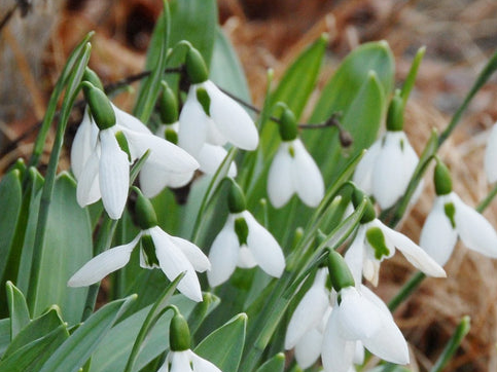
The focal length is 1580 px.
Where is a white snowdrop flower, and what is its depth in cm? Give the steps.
Location: (149, 256)
Endpoints: (71, 275), (206, 256)
Size in the image = sqrt((206 - 71)**2 + (275 - 256)**2) = 136 px
Actual size ~ 3.8 cm
Depth = focal length * actual size / size in the image = 1580 * 3.8 / 136 = 44.1 cm
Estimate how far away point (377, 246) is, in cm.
46.3
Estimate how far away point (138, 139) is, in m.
0.45
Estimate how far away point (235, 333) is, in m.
0.47
